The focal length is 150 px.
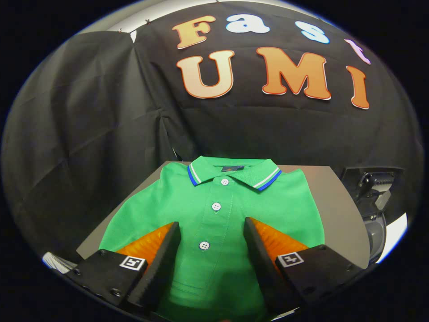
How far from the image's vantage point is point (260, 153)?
878 millimetres

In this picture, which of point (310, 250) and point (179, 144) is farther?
point (179, 144)

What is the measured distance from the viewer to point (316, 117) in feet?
2.039

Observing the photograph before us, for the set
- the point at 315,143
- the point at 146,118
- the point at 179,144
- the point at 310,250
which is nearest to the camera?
the point at 310,250

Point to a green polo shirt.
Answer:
(215, 210)

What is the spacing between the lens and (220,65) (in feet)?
2.088

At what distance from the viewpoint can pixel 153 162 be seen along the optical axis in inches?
35.49

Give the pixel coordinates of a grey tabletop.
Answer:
[337, 210]

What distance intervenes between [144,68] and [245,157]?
3.339ft

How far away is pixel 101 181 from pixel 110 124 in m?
0.360

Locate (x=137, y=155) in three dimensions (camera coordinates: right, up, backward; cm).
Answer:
(-46.7, 4.6, -80.4)

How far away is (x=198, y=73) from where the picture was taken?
700 millimetres

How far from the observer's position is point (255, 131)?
0.808m

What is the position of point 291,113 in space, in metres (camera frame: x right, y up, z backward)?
(0.413, 0.296, -0.667)

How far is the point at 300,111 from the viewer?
2.107 ft

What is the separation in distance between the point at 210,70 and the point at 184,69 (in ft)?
0.539

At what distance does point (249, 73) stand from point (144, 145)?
2.544ft

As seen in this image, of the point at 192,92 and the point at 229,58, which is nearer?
the point at 229,58

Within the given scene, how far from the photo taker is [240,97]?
2.353ft
